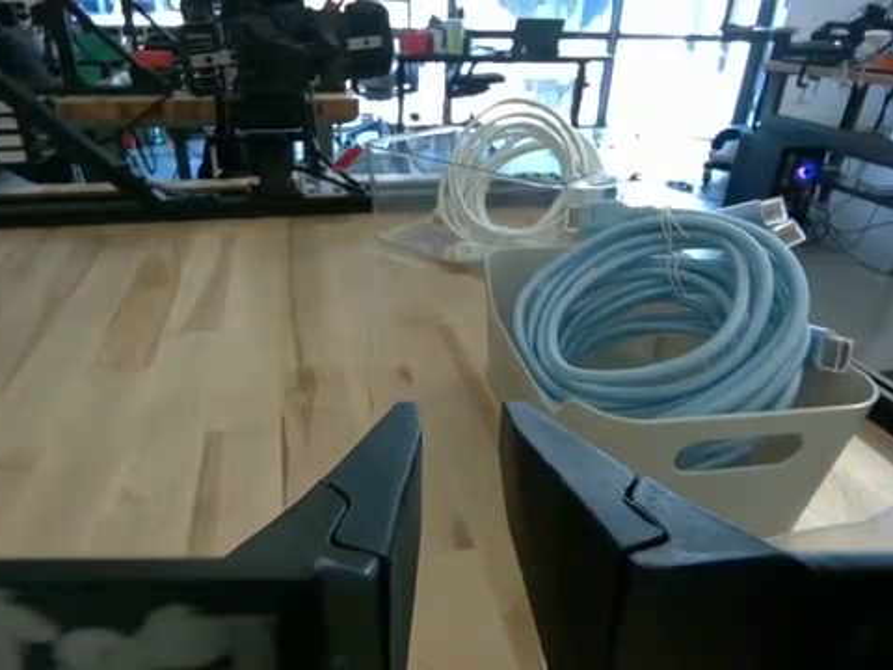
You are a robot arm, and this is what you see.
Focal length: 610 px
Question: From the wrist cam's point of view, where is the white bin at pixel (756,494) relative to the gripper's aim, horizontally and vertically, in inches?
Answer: right: 5.5 inches / down: 4.1 inches

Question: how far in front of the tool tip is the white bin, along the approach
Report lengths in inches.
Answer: 5.0 inches

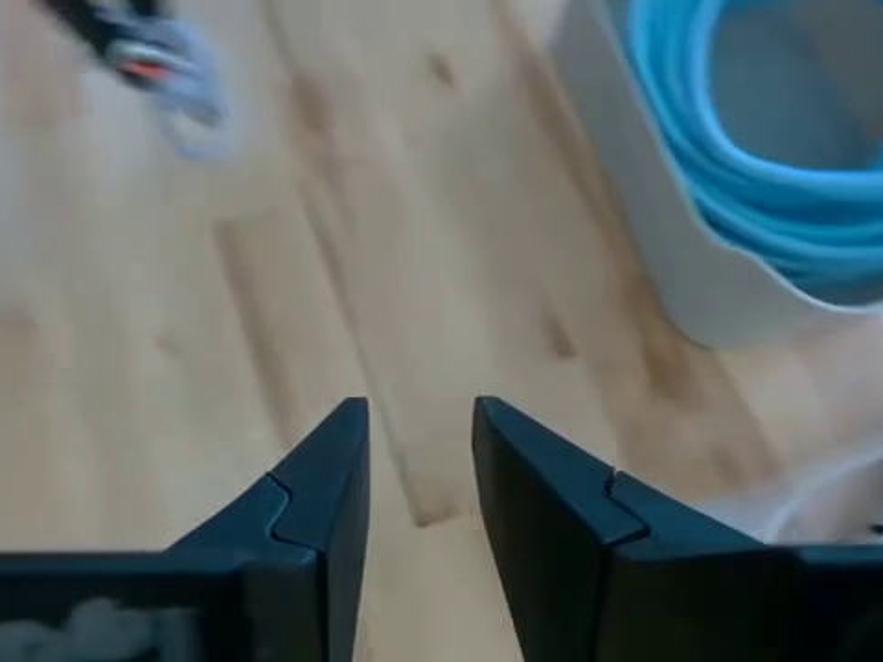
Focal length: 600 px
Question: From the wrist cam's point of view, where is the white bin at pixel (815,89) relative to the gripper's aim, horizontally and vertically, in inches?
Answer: right: 7.7 inches / up: 2.5 inches

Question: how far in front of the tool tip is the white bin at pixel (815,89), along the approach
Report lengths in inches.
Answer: 8.2 inches

